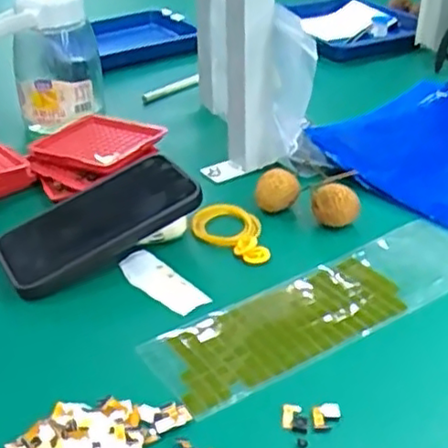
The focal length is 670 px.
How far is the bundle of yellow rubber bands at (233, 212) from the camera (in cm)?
55.2
